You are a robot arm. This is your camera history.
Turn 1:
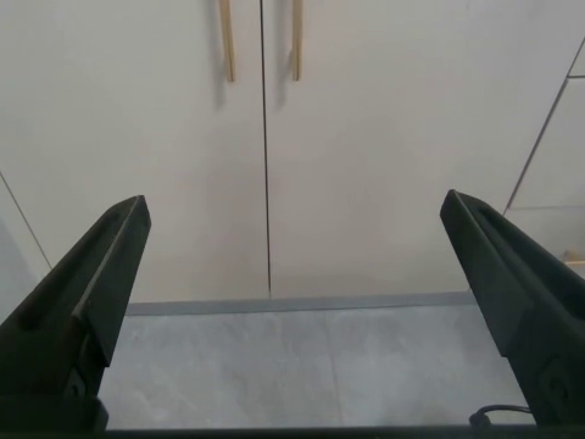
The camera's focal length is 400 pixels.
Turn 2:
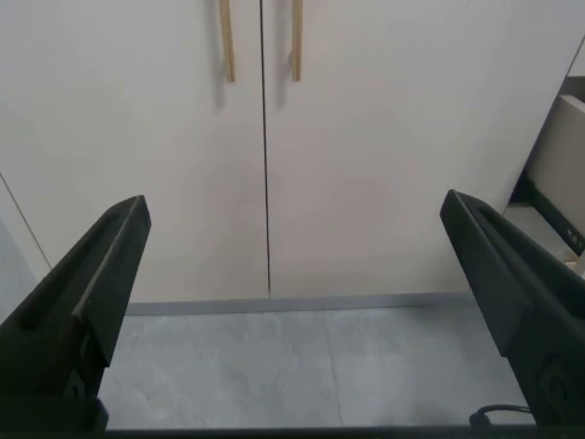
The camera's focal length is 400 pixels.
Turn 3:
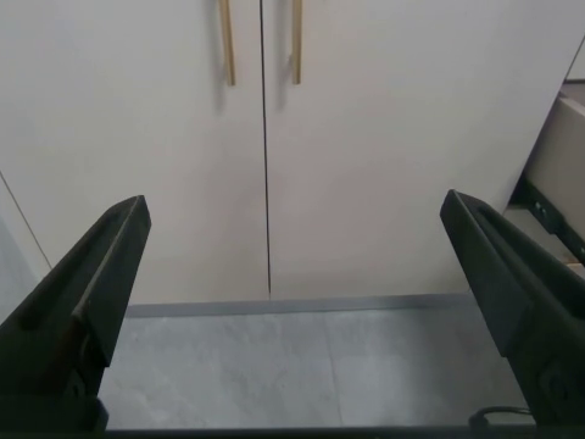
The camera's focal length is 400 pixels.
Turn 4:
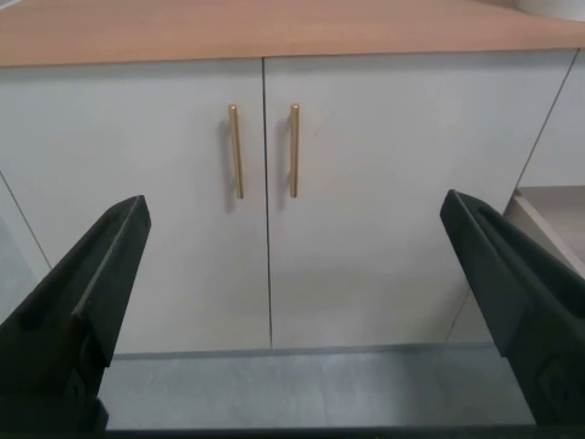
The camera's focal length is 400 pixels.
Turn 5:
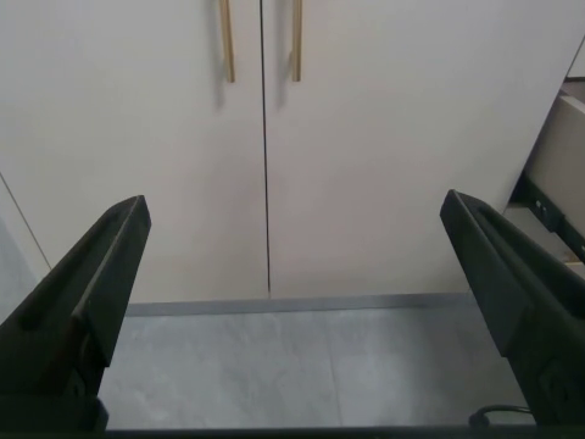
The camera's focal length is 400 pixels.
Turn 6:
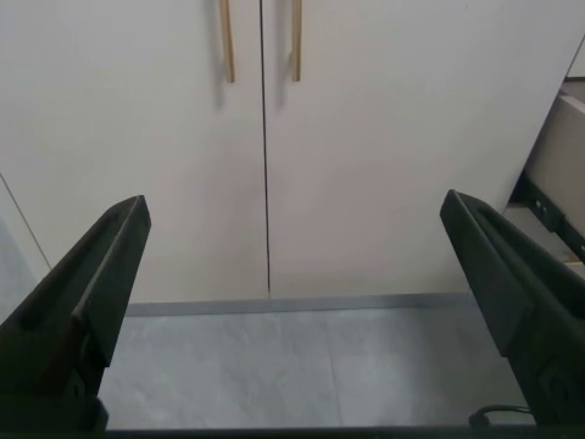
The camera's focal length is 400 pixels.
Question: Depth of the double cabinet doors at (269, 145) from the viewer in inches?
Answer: About 22.9 inches

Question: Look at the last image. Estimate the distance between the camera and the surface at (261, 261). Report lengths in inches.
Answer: About 29.0 inches

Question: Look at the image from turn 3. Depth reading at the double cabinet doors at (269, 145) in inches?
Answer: About 22.9 inches

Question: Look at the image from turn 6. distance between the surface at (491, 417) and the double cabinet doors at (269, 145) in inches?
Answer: About 25.4 inches

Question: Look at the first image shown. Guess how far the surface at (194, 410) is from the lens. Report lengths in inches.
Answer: About 29.1 inches

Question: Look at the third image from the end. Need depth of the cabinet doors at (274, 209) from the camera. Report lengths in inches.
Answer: About 25.7 inches

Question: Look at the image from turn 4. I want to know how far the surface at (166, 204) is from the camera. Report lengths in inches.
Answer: About 24.8 inches

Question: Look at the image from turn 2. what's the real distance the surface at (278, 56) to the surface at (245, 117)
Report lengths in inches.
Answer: About 3.7 inches

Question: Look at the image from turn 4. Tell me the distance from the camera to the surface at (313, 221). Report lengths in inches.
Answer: About 26.6 inches

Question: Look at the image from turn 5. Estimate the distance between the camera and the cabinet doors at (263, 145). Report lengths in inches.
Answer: About 22.8 inches

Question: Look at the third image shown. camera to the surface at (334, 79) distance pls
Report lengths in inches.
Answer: About 20.7 inches

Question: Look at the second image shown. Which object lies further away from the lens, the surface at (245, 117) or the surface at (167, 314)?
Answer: The surface at (167, 314)

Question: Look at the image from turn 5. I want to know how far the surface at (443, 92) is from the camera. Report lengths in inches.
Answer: About 21.5 inches

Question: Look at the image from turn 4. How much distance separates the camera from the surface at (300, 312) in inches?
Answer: About 33.0 inches

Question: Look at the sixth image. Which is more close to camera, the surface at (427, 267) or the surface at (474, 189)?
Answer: The surface at (474, 189)

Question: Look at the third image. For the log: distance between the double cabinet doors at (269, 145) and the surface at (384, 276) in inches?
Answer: About 14.4 inches

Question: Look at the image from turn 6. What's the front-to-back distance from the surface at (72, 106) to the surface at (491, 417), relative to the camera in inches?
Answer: About 8.9 inches

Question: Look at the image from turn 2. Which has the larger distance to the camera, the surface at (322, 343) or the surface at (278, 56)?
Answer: The surface at (322, 343)

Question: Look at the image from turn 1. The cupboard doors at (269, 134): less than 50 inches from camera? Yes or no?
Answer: Yes

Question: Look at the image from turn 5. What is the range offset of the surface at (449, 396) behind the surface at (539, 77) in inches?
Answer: About 8.9 inches

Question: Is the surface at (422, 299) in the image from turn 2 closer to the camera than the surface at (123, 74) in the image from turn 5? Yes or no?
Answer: No

